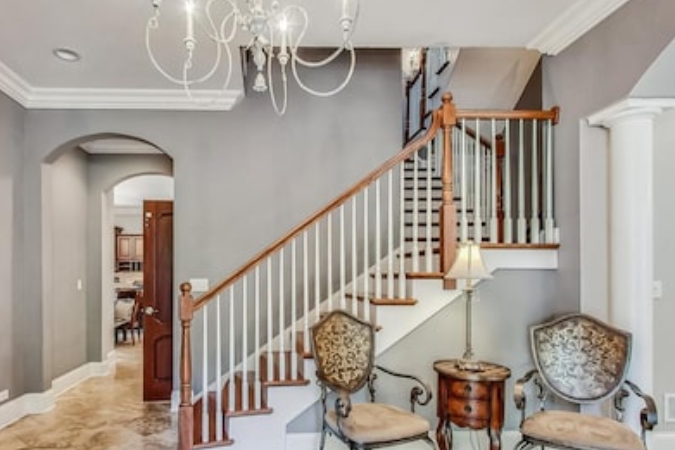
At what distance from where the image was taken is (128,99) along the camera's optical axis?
3821 mm

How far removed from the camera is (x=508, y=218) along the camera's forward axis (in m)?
3.37

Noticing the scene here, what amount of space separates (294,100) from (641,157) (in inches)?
110

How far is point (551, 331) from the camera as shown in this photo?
2.94m

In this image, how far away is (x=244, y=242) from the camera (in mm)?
3997

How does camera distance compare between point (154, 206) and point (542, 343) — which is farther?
point (154, 206)

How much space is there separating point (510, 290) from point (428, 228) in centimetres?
77

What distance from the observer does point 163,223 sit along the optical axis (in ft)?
14.1

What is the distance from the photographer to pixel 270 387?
9.23 feet

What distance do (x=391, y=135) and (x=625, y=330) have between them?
2590 mm

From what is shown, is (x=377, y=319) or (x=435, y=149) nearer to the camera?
(x=377, y=319)

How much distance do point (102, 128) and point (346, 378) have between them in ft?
10.5

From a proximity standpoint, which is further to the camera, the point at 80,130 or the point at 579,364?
the point at 80,130

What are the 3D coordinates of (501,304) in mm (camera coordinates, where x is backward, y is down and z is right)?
(-3236, 613, 1163)

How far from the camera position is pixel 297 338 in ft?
10.6

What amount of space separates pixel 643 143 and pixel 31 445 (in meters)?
4.78

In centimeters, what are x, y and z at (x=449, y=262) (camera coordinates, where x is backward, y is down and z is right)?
(-307, 29, 75)

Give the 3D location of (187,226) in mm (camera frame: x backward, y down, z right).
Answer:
(-3872, 30, -1485)

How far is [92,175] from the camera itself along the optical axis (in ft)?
16.3

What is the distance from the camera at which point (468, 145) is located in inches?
192

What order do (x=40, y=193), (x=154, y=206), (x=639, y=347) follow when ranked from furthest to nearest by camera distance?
(x=154, y=206) > (x=40, y=193) > (x=639, y=347)

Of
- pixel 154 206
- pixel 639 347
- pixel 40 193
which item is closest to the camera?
pixel 639 347

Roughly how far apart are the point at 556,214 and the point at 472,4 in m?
1.58
